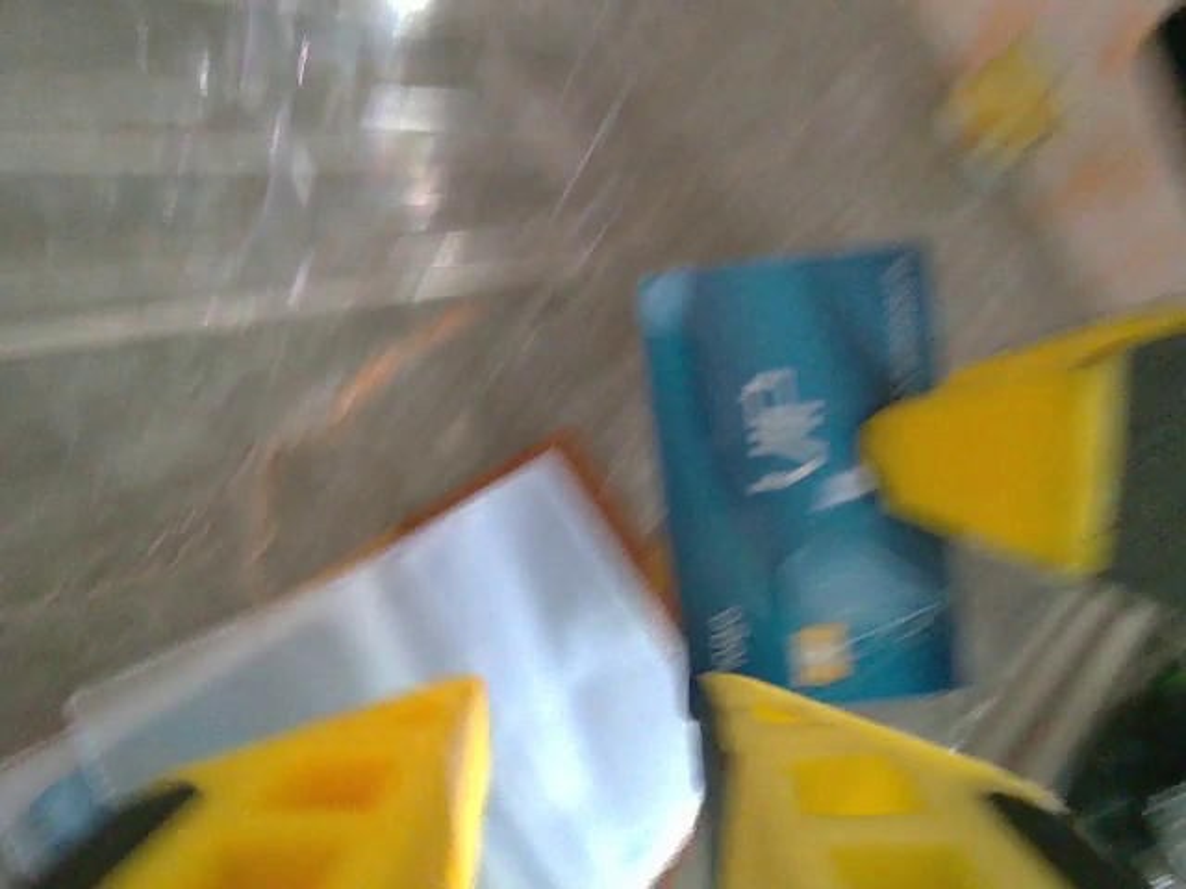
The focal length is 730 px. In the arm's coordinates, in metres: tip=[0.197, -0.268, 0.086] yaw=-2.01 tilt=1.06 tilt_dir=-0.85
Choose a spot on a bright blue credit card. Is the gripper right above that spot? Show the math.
Bright blue credit card: at (799, 482)
Spot straight below the gripper: (378, 757)
Offset right in the image ≈ 0.048 m
Offset up in the image ≈ 0.044 m
Image right, in the arm's axes = (cos(yaw), sin(yaw)) = (cos(-2.01), sin(-2.01)) = (-0.425, -0.905)
Image up, in the arm's axes = (-sin(yaw), cos(yaw)) = (0.905, -0.425)
Move = offset right × image right + offset up × image up = 0.048 × (-0.425, -0.905) + 0.044 × (0.905, -0.425) = (0.019, -0.062) m
Target = tip + move = (0.197, -0.268) + (0.019, -0.062) = (0.216, -0.330) m
Distance to move = √(0.019² + (-0.062)²) = 0.065 m
Lined up (within 0.02 m)? 0.065 ≥ 0.02, so no
